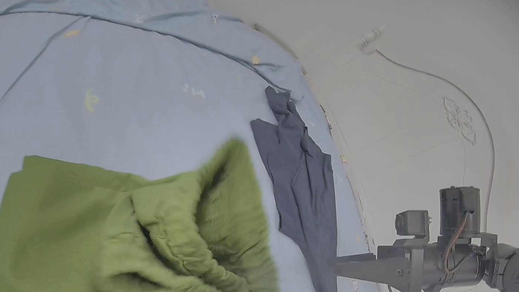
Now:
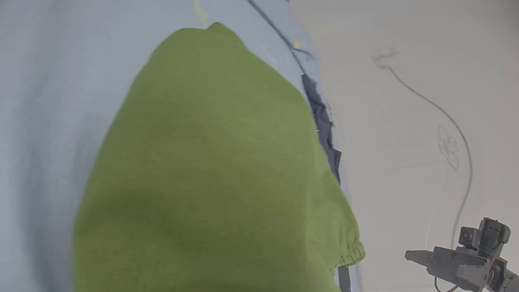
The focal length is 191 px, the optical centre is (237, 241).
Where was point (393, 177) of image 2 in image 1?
[403, 169]
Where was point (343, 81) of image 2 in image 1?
[335, 78]
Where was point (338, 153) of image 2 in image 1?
[327, 156]
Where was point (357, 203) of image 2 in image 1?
[368, 206]
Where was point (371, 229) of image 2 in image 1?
[387, 232]
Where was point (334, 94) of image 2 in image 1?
[328, 94]
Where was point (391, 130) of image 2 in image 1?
[393, 116]
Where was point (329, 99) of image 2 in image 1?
[324, 101]
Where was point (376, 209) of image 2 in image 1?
[390, 209]
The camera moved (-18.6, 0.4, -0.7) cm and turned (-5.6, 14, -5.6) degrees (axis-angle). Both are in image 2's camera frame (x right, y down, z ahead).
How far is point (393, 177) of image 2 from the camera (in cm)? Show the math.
In image 1: (403, 169)
Lens distortion: too large to triangulate
Estimated depth ≈ 70.2 cm
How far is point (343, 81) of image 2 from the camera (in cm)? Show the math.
In image 1: (335, 78)
Lens distortion: too large to triangulate
Estimated depth ≈ 82.1 cm
